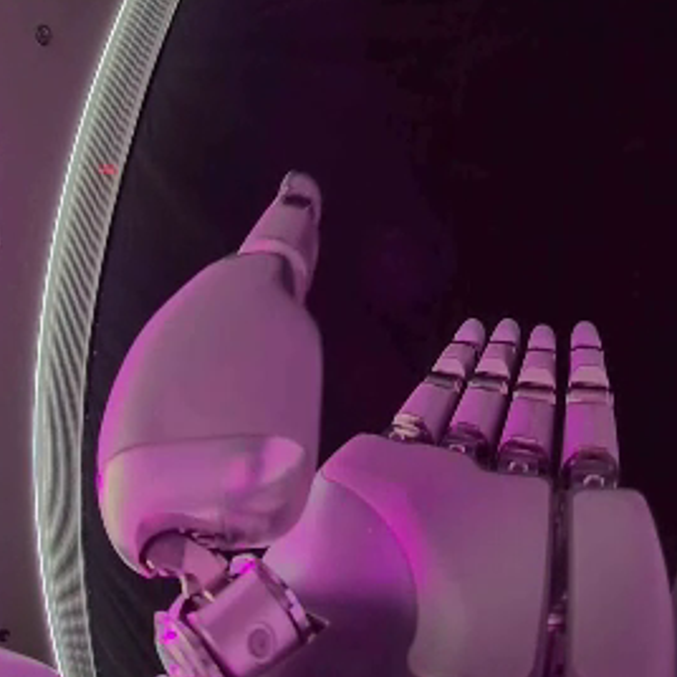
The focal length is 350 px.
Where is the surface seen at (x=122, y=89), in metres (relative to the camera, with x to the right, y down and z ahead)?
(-1.012, -0.834, 1.206)

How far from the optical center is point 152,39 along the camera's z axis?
3.983ft

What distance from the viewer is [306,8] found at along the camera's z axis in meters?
0.824

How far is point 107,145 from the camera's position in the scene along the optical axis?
1.233m

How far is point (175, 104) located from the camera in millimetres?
1128

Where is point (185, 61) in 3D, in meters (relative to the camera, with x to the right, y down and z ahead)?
(-0.650, -0.858, 1.121)

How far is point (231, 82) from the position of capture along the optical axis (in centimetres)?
96.7

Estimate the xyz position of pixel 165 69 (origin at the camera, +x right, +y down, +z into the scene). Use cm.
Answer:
(-79.2, -89.4, 120.0)

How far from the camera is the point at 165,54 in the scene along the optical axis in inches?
48.01

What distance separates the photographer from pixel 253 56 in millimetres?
921

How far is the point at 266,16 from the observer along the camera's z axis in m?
0.908

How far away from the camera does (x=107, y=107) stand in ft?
3.909
